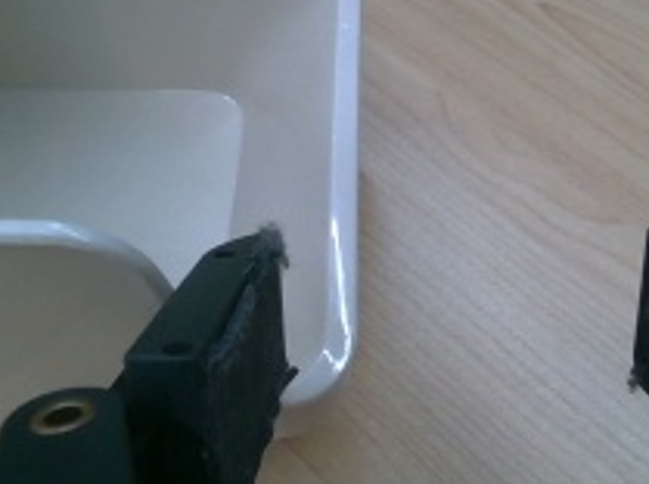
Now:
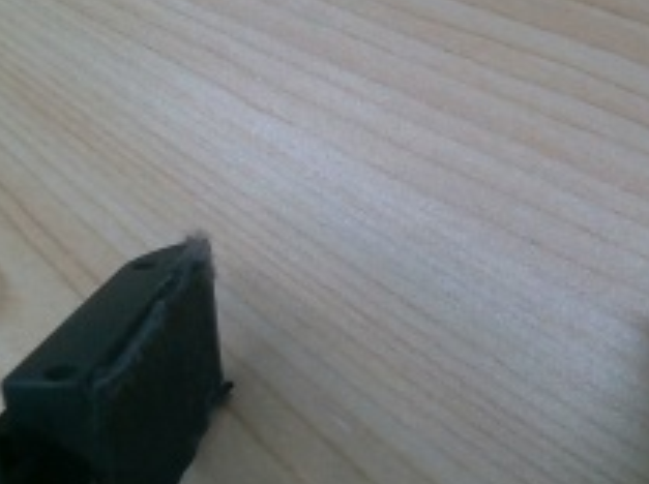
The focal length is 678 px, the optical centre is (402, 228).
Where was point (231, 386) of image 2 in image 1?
moved
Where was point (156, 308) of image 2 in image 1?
on the gripper
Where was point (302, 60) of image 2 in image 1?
out of view
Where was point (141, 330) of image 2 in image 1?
on the gripper
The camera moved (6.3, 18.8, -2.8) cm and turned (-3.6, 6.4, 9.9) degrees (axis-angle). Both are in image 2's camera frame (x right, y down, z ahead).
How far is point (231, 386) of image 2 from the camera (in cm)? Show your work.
In image 1: it moved, so can't triangulate
Depth by eye ≈ 10.8 cm
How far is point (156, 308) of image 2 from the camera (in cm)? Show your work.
In image 1: it moves with the camera, so can't triangulate
Depth by eye ≈ 7.3 cm
